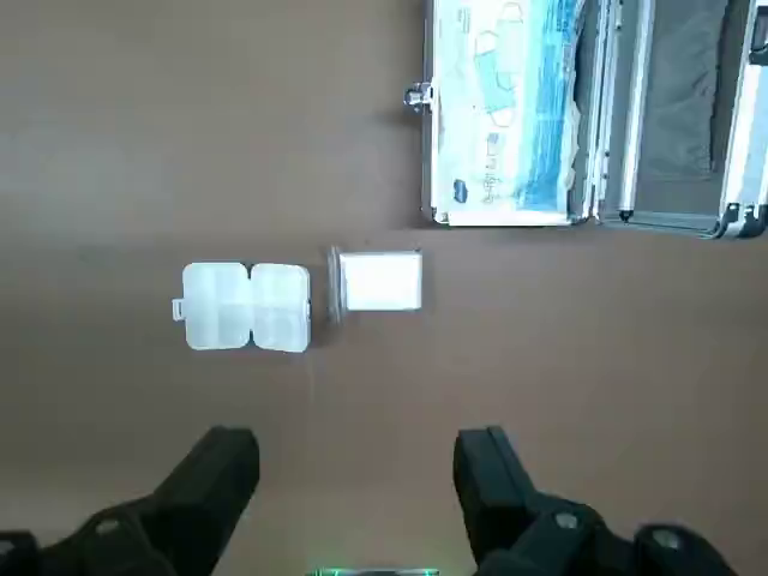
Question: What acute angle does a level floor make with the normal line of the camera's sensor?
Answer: about 79°

